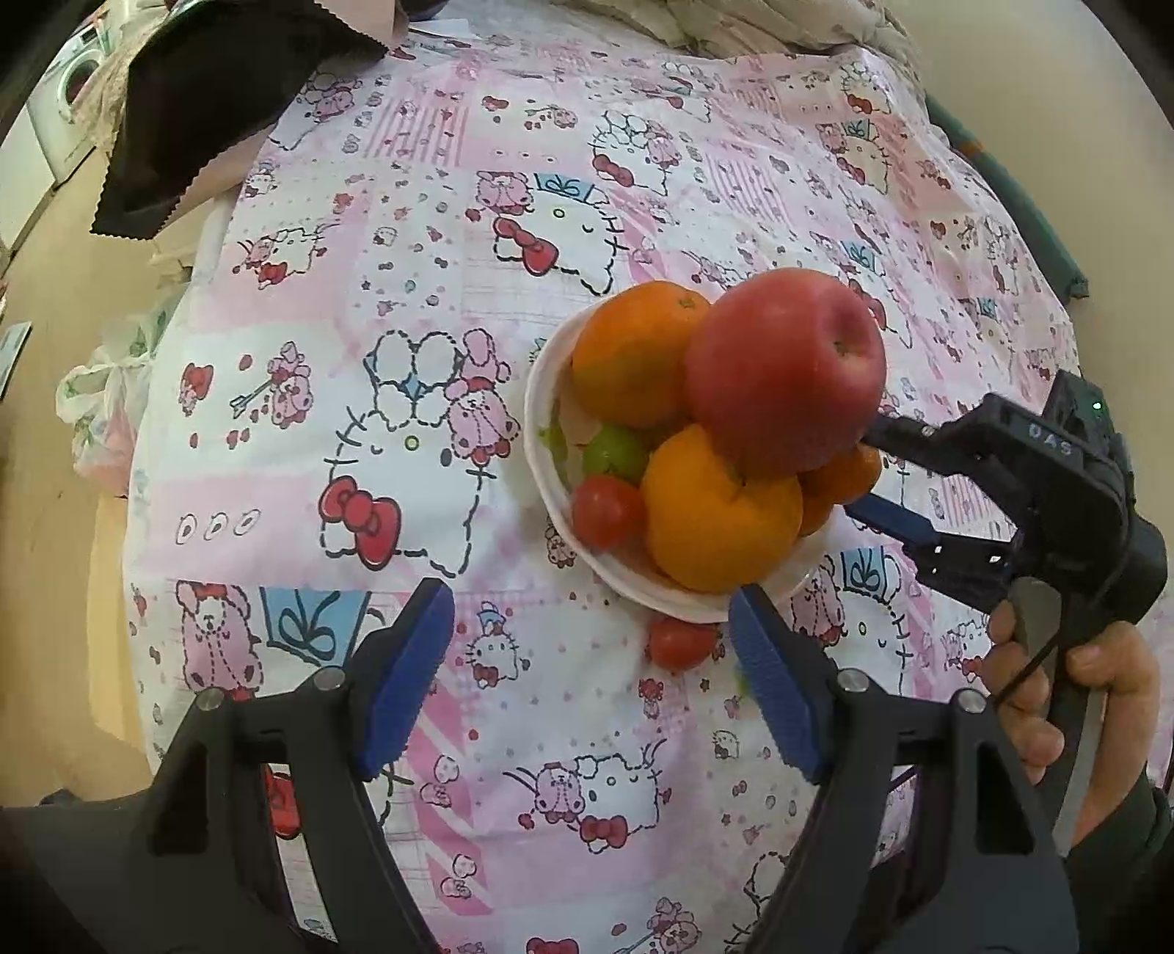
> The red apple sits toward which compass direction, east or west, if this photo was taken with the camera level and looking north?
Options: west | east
east
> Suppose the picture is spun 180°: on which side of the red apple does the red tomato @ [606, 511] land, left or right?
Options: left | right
right
